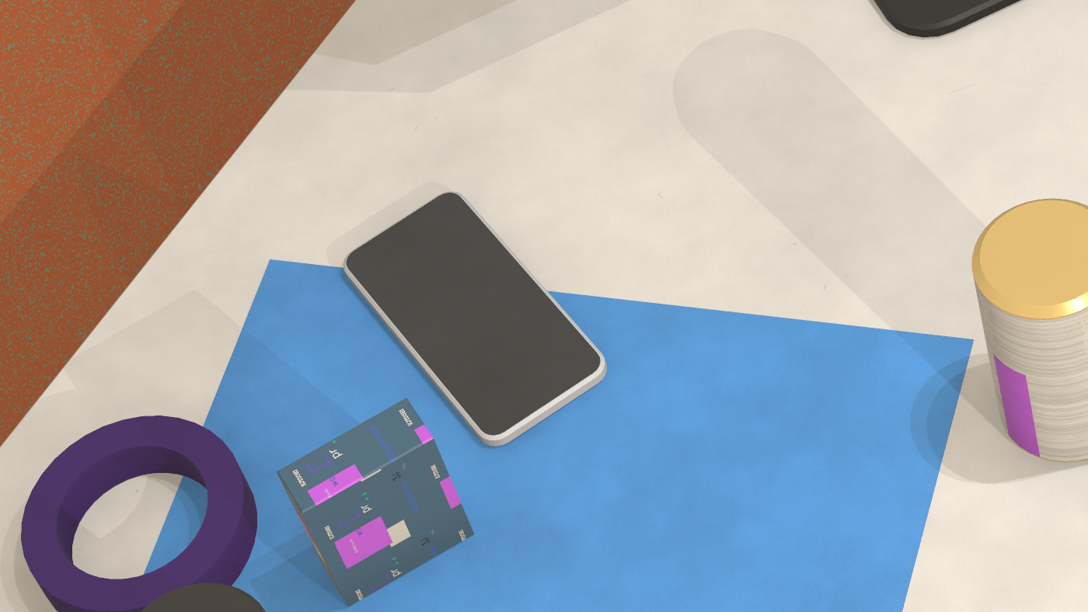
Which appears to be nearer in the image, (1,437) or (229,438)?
(229,438)

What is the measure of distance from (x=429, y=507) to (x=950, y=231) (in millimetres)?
295

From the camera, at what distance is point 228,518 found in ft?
5.432

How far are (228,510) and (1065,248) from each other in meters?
0.421

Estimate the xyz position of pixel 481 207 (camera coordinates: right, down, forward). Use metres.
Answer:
(-0.032, -0.050, 1.768)

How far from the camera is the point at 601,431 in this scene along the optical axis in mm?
1669

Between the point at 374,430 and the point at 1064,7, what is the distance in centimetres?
43.6

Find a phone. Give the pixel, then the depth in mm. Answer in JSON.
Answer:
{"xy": [475, 318], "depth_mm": 1716}

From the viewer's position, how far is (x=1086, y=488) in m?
1.593

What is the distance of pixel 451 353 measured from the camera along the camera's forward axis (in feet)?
5.596

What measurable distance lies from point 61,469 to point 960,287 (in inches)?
17.57

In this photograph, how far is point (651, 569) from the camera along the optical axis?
5.304ft

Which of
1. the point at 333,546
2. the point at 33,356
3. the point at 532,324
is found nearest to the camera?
the point at 333,546

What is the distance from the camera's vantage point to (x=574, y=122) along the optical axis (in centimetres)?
178.9

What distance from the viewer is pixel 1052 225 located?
5.029ft

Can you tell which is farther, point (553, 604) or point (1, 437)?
point (1, 437)

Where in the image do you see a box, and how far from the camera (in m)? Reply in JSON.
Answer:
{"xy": [376, 502], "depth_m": 1.596}

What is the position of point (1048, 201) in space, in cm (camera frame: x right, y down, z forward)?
(22.4, -4.6, 154.1)

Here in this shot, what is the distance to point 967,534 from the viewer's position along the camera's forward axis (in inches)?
62.68
